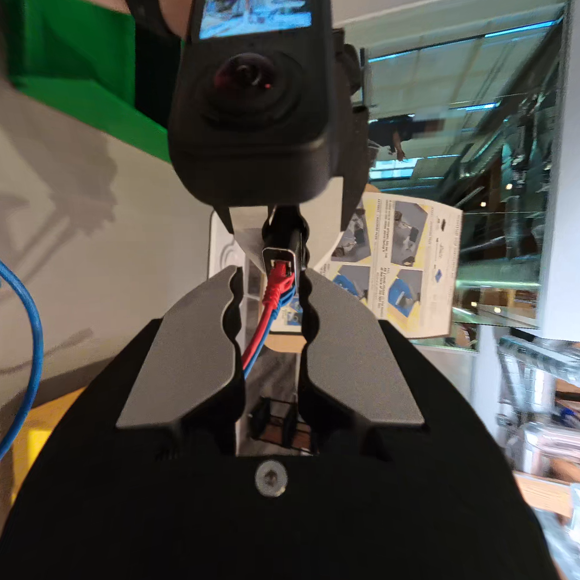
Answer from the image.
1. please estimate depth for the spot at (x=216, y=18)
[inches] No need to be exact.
~3 in
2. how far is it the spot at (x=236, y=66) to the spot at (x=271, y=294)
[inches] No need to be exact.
~5 in
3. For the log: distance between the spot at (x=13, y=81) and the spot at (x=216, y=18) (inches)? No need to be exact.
~12 in
